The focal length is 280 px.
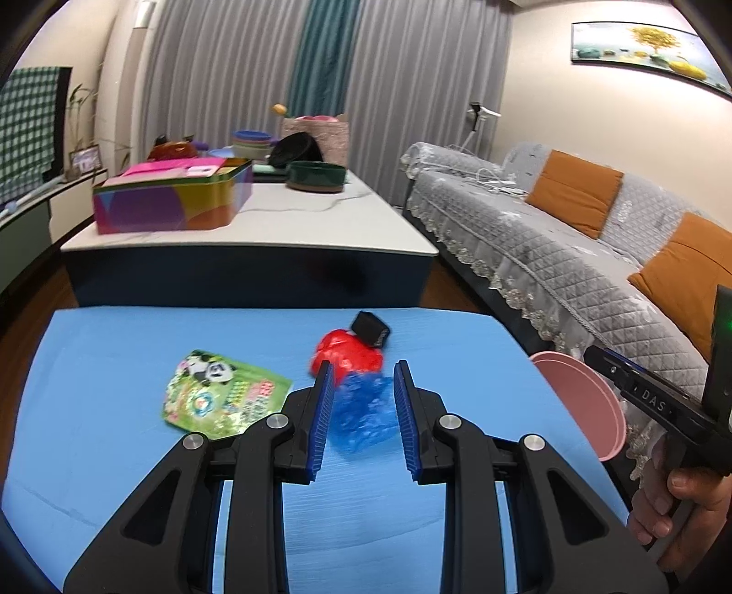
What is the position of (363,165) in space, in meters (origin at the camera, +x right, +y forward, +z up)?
(-0.029, 2.003, 1.021)

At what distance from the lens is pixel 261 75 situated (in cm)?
142.0

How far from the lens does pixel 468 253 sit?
110.0 cm

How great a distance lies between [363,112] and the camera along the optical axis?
5.777 ft

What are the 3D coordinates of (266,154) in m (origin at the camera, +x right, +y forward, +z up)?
(-0.288, 0.694, 0.410)

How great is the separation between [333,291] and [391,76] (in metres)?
2.085

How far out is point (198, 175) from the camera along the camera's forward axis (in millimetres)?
291

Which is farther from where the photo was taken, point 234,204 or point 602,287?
point 602,287

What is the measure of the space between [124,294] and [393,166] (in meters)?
2.114

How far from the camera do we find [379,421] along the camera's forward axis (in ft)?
0.755

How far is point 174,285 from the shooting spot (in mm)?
312

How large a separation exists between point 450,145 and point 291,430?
245.8cm

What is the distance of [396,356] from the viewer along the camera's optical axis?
337 millimetres

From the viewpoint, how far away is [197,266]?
0.308 meters

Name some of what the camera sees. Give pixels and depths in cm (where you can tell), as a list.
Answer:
- colourful tin box (174, 199): 28.6 cm
- blue table (115, 366)
- white-topped coffee table (320, 220): 41.8 cm
- green panda snack packet (220, 395): 22.2 cm
- crumpled blue wrapper (364, 414): 23.0 cm
- red wrapper (346, 352): 28.9 cm

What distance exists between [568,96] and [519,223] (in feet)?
4.492

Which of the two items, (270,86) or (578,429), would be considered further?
(270,86)
